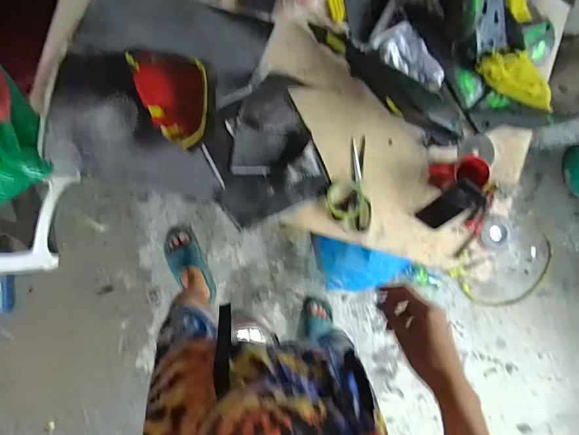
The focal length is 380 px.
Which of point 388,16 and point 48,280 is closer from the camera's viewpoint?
point 388,16

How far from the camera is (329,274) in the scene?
1253mm

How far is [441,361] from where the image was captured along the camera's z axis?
16.37 inches

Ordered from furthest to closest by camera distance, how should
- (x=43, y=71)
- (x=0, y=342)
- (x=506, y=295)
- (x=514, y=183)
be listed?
(x=506, y=295) → (x=0, y=342) → (x=514, y=183) → (x=43, y=71)

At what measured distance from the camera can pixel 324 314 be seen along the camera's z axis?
1.321 metres

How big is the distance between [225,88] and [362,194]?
416mm

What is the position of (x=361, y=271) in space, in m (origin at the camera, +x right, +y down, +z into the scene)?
(0.230, 0.172, 1.218)

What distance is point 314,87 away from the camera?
3.055ft

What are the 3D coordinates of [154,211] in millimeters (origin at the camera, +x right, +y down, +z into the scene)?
(-449, -21, 1278)

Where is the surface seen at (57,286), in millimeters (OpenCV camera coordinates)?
(-754, 224, 1246)

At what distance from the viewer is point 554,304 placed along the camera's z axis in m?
1.404

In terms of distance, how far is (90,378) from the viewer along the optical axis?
1.268m

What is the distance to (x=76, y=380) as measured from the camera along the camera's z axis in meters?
1.261

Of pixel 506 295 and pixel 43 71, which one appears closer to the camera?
pixel 43 71

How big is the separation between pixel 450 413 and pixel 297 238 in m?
0.955

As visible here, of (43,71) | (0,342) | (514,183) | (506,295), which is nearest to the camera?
(43,71)

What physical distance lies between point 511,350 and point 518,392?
15.5cm

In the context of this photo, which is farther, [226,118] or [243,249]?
[243,249]

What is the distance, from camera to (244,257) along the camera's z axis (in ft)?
4.318

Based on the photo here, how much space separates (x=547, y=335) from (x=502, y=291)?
9.09 inches

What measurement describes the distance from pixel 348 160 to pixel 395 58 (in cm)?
27.3

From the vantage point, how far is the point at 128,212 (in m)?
1.272

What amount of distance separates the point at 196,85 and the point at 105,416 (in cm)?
109.7
